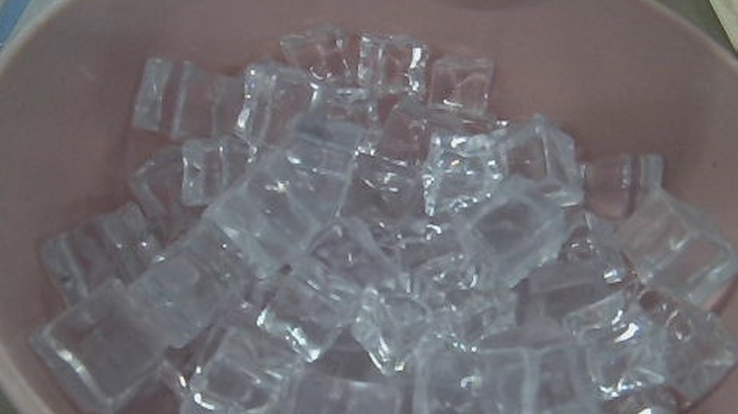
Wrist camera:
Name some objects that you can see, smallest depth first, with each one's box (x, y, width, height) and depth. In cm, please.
1. clear ice cube: [30, 280, 137, 134]; 16.1 cm
2. clear ice cube: [40, 202, 120, 103]; 18.8 cm
3. clear ice cube: [455, 176, 112, 112]; 19.8 cm
4. clear ice cube: [179, 135, 72, 70]; 20.9 cm
5. clear ice cube: [170, 61, 74, 81]; 21.8 cm
6. clear ice cube: [581, 154, 84, 65]; 21.8 cm
7. clear ice cube: [280, 25, 77, 61]; 23.7 cm
8. clear ice cube: [358, 34, 70, 62]; 24.0 cm
9. clear ice cube: [428, 54, 66, 61]; 24.1 cm

